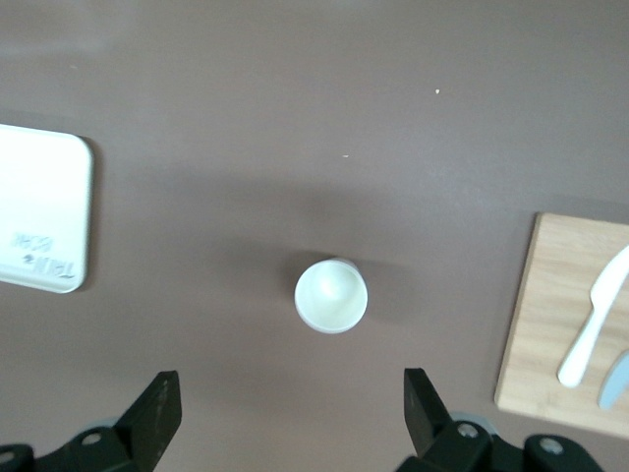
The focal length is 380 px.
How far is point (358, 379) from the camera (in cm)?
49.0
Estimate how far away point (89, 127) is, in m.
0.506
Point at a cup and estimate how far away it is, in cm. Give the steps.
Position in the image: (330, 290)
Opposite edges: (331, 259), (331, 332)
Apparent size = 332 − 259 = 73 px
True size ≈ 8.1 cm
Distance from the camera = focal length × true size / apparent size = 380 × 8.1 / 73 = 42.2 cm
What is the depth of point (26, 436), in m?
0.585
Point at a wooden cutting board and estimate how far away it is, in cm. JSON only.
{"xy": [571, 250], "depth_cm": 41.9}
